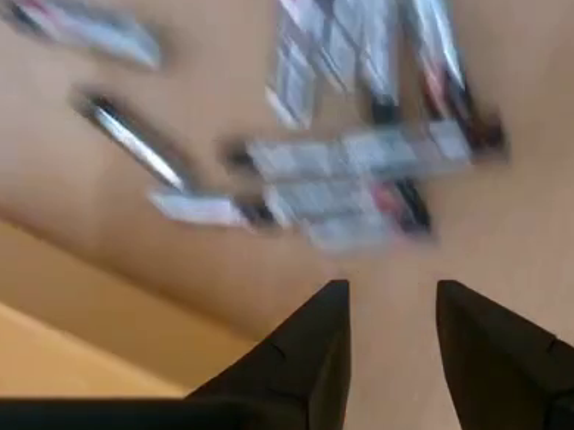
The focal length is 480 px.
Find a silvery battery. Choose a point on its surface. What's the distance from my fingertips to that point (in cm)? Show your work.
Where the fingertips would meet: at (395, 306), depth ≈ 11.0 cm
Silvery battery: at (50, 16), depth ≈ 15.5 cm
Ahead = object depth - fingertip depth = 15.5 - 11.0 = 4.5 cm
Right of the fingertips ≈ -10.9 cm
Down from the fingertips ≈ -8.7 cm
Total distance = √(ahead² + right² + down²) = √(4.5² + (-10.9)² + (-8.7)²) = 14.7 cm
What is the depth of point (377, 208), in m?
0.16
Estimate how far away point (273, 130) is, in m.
0.16
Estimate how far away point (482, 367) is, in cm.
8.1
